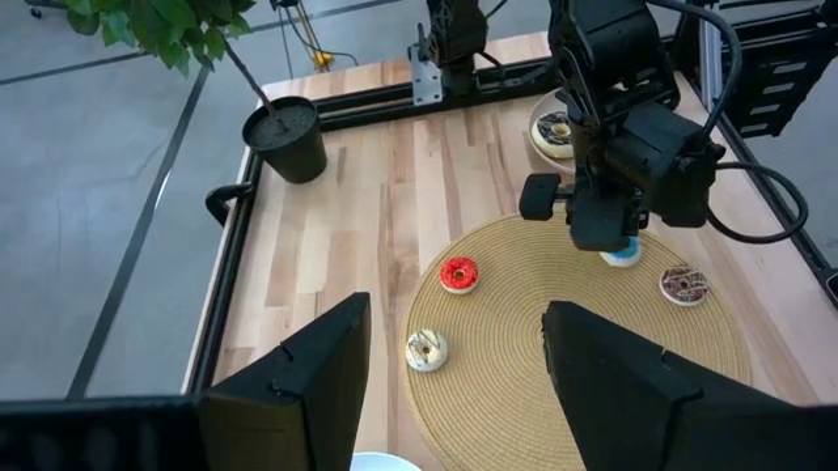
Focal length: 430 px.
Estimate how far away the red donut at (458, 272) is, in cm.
53.5
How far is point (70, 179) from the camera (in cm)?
230.0
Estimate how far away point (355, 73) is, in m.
0.846
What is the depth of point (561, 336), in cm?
9.4
